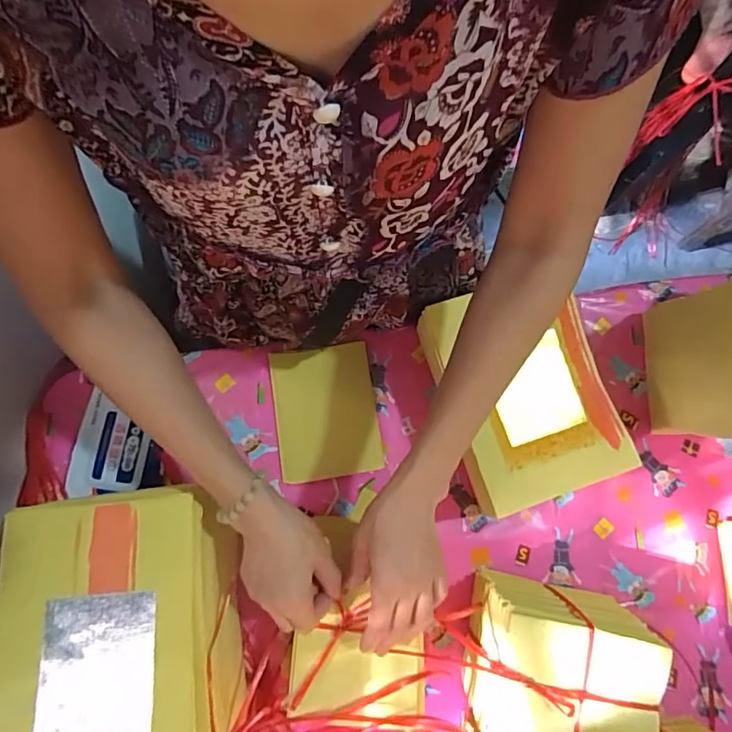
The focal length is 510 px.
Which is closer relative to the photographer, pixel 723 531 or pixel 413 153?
pixel 413 153

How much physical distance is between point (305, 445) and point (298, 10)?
19.63 inches

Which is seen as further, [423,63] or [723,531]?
[723,531]

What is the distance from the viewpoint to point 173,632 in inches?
17.45

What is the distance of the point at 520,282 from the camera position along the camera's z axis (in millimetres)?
361

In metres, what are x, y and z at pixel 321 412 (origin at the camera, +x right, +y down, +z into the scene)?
(-0.054, 0.057, 0.634)

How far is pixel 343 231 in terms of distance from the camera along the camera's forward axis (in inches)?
12.67

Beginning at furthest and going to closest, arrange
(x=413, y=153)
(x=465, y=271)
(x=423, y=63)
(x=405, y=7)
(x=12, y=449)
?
(x=12, y=449) → (x=465, y=271) → (x=413, y=153) → (x=423, y=63) → (x=405, y=7)

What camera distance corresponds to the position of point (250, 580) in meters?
0.447

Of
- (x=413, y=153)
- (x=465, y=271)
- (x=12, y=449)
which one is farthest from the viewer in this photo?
(x=12, y=449)

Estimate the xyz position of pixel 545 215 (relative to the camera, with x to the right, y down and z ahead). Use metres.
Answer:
(0.119, -0.100, 0.331)

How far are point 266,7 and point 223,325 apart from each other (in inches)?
15.37

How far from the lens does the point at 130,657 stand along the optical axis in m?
0.440

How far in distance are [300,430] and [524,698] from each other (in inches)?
14.15

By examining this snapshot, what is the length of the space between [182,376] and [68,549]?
0.198 meters

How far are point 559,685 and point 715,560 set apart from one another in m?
0.294

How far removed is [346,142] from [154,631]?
1.380ft

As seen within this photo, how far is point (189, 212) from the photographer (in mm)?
294

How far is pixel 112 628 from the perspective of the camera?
443 millimetres

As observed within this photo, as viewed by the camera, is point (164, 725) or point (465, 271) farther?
point (465, 271)

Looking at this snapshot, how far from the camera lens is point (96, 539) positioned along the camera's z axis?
1.505 feet

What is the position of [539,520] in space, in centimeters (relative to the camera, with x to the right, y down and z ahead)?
(21.4, 19.0, 62.4)

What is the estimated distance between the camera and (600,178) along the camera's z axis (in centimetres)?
30.9
